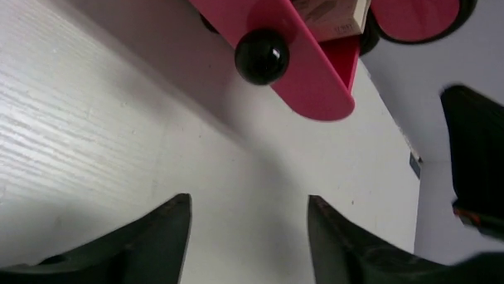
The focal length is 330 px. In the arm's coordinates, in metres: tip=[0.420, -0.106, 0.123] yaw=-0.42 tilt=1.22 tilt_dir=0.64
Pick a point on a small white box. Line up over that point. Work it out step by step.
Small white box: at (334, 12)
Where the gripper would land: (121, 198)
Gap right in the picture ≈ 0.064 m
Gap up in the picture ≈ 0.113 m
Picture right, in the arm's axes = (cos(yaw), sin(yaw)) = (cos(-0.42), sin(-0.42)) = (0.913, -0.408)
Picture up, in the arm's axes = (-sin(yaw), cos(yaw)) = (0.408, 0.913)
Move = gap right × picture right + gap up × picture up = 0.064 × (0.913, -0.408) + 0.113 × (0.408, 0.913) = (0.105, 0.077) m
Target = tip + move = (0.420, -0.106) + (0.105, 0.077) = (0.525, -0.029) m
Distance to move = √(0.105² + 0.077²) = 0.130 m
Lined up before moving (within 0.02 m)? 0.130 ≥ 0.02, so no
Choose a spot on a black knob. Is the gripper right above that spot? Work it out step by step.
Black knob: at (262, 51)
Where the gripper would land: (121, 198)
Gap right in the picture ≈ 0.016 m
Gap up in the picture ≈ 0.077 m
Picture right, in the arm's axes = (cos(yaw), sin(yaw)) = (cos(-0.42), sin(-0.42)) = (0.913, -0.408)
Picture up, in the arm's axes = (-sin(yaw), cos(yaw)) = (0.408, 0.913)
Move = gap right × picture right + gap up × picture up = 0.016 × (0.913, -0.408) + 0.077 × (0.408, 0.913) = (0.046, 0.064) m
Target = tip + move = (0.420, -0.106) + (0.046, 0.064) = (0.466, -0.042) m
Distance to move = √(0.046² + 0.064²) = 0.079 m
Lined up (within 0.02 m)? 0.079 ≥ 0.02, so no
